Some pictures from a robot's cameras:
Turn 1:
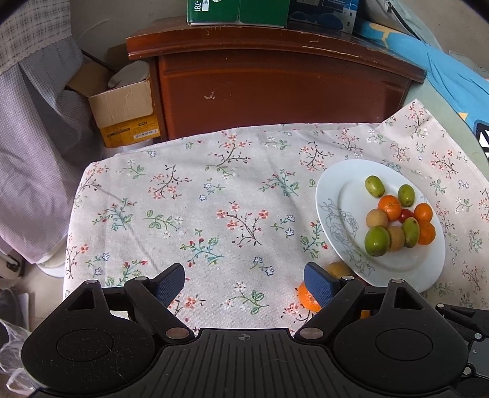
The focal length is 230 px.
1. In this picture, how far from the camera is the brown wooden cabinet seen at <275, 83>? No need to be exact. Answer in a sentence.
From the viewpoint of this photo, the brown wooden cabinet seen at <275, 83> is 28 centimeters away.
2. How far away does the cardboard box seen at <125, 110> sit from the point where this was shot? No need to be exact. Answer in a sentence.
The depth at the cardboard box seen at <125, 110> is 36 centimeters.
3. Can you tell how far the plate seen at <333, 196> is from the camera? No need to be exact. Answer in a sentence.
The distance between the lens and the plate seen at <333, 196> is 26 centimeters.
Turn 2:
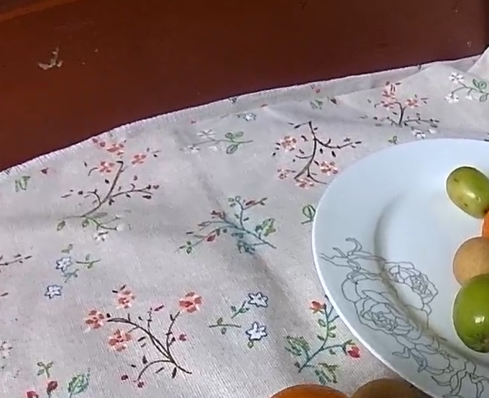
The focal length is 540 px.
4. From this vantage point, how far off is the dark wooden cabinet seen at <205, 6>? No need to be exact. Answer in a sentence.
The range from the camera to the dark wooden cabinet seen at <205, 6> is 32 centimeters.
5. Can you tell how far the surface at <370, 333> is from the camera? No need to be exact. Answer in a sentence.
The surface at <370, 333> is at a depth of 21 centimeters.
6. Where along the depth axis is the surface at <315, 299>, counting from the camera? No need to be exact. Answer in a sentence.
The depth of the surface at <315, 299> is 24 centimeters.
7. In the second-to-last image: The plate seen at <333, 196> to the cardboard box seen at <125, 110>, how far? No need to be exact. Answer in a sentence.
distance from the plate seen at <333, 196> to the cardboard box seen at <125, 110> is roughly 39 centimeters
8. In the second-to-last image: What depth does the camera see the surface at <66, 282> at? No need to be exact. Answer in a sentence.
The depth at the surface at <66, 282> is 18 centimeters.
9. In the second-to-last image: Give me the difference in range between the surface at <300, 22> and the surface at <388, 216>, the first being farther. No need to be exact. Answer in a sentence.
Subtracting the depth of the surface at <388, 216> from that of the surface at <300, 22> gives 13 centimeters.
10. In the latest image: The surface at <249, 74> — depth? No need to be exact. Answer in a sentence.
The depth of the surface at <249, 74> is 36 centimeters.
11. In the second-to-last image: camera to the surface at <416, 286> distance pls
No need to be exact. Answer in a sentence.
The depth of the surface at <416, 286> is 19 centimeters.
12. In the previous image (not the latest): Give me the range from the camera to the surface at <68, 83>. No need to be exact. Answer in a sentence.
The surface at <68, 83> sits 28 centimeters from the camera.
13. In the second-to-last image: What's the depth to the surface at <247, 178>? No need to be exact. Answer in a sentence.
From where the picture was taken, the surface at <247, 178> is about 28 centimeters away.
